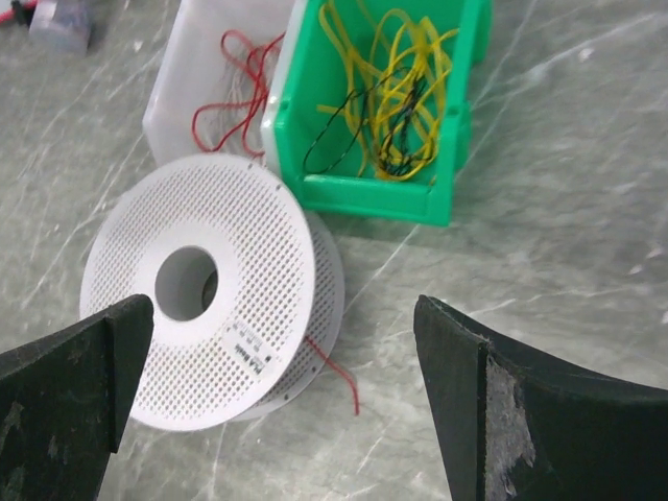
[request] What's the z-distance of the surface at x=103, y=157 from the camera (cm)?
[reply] 46.7
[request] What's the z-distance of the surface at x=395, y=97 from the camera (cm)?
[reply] 34.9
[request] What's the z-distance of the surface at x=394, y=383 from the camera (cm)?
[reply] 32.2
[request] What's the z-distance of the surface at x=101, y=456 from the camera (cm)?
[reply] 10.7
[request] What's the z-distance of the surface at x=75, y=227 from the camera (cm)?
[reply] 45.8
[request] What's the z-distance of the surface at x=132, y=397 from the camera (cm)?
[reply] 12.7
